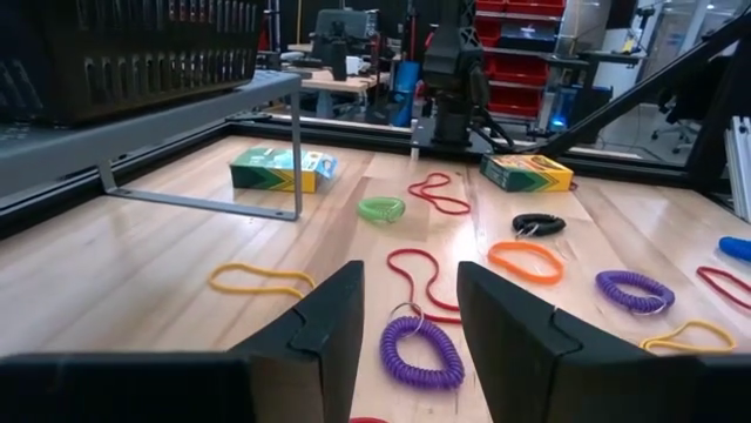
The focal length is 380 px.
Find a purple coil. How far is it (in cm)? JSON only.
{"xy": [426, 380], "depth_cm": 20.6}
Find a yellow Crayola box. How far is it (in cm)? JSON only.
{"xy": [525, 174], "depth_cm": 48.4}
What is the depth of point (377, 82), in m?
2.080
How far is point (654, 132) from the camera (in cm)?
341.2
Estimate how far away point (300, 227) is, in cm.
36.6
